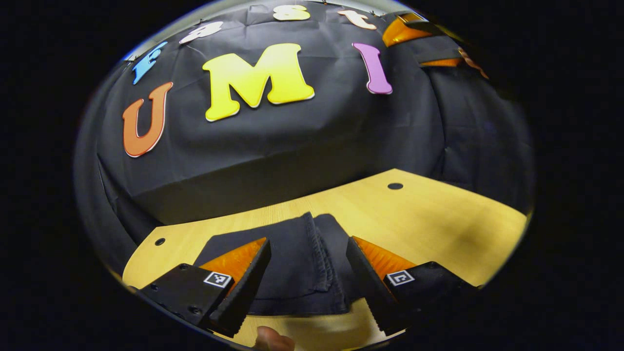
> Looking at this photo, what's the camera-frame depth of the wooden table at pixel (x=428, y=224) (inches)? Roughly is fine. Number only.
10
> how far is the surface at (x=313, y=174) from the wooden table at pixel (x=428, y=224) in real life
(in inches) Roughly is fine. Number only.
15
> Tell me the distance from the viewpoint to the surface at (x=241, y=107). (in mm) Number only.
386
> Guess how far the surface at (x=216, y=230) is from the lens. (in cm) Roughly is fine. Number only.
40
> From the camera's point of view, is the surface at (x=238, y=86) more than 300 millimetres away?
yes
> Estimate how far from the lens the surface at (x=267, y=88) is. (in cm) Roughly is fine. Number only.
39
